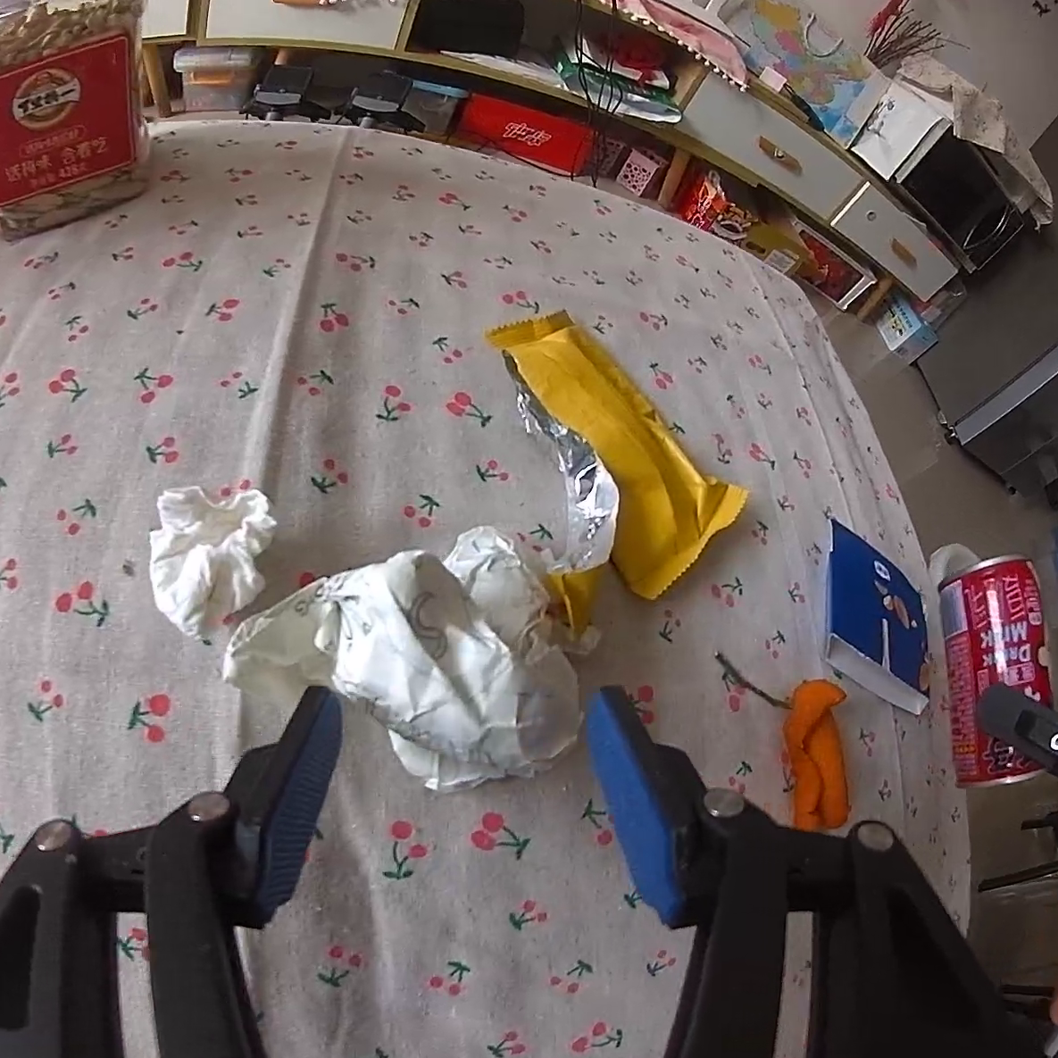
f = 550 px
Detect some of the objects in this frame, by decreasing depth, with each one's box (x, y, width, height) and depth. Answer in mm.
blue box: [876, 288, 61, 75]; 1161 mm
red box: [457, 94, 136, 81]; 890 mm
blue box: [823, 520, 106, 194]; 201 mm
yellow snack wrapper: [486, 312, 261, 287]; 196 mm
orange peel: [784, 679, 66, 151]; 178 mm
crumpled white tissue: [149, 487, 128, 150]; 131 mm
crumpled white tissue: [223, 528, 358, 261]; 120 mm

